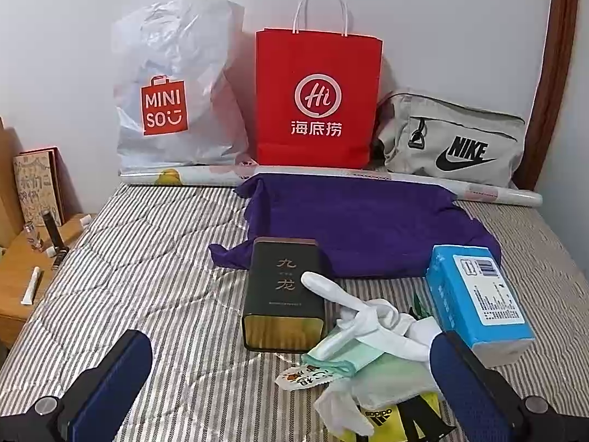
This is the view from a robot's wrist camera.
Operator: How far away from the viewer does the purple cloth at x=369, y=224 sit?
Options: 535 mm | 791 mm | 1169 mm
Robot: 535 mm
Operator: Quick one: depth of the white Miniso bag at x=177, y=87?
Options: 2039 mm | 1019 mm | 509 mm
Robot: 509 mm
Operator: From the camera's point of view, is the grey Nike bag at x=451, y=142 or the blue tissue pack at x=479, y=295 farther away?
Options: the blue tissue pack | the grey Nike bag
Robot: the grey Nike bag
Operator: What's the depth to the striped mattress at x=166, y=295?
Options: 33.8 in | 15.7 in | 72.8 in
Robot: 15.7 in
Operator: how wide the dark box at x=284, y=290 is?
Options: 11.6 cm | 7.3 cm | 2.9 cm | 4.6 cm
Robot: 7.3 cm
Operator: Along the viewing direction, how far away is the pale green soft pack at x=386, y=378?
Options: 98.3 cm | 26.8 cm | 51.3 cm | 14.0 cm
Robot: 26.8 cm
